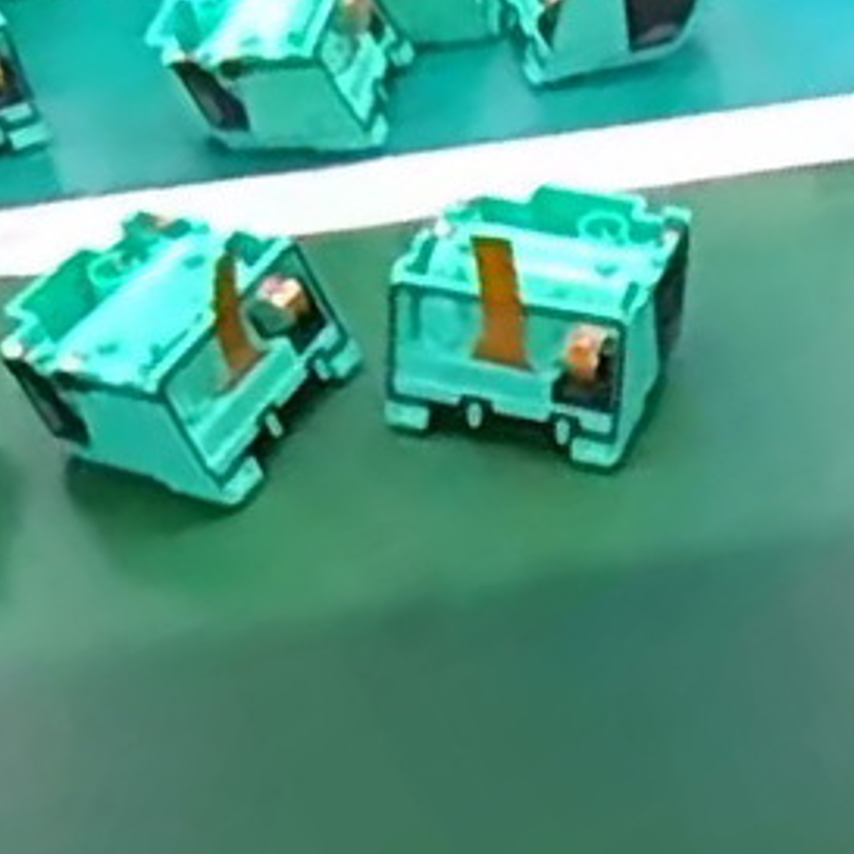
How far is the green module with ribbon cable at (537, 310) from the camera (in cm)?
56.0
